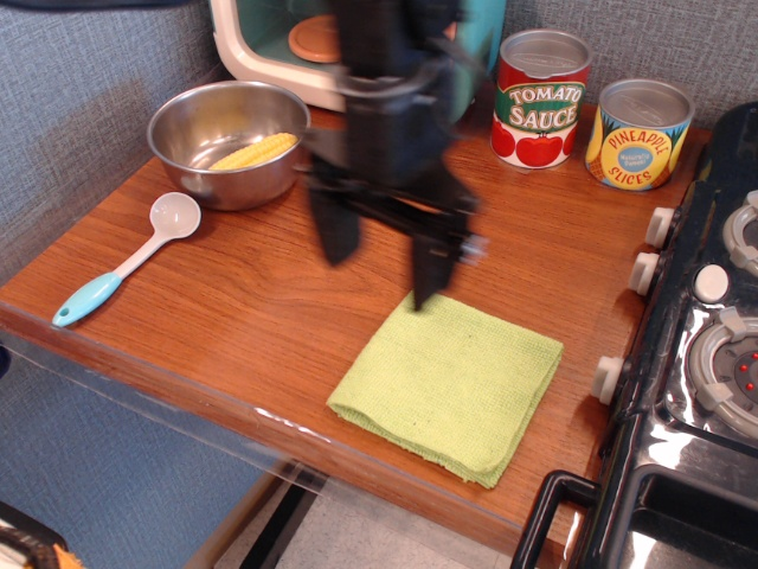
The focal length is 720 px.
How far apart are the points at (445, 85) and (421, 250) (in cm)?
6.9
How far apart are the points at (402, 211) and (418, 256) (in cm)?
2.3
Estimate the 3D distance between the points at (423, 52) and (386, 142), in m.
0.038
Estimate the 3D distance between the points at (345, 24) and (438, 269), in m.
0.107
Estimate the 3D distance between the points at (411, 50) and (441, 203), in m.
0.060
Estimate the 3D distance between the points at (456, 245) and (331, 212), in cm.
7.1
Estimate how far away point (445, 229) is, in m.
0.299
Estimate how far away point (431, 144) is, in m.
0.311
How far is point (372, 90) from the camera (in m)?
0.268
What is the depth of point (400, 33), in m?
0.262
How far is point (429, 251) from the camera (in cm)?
30.1
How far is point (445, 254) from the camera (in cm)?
30.8
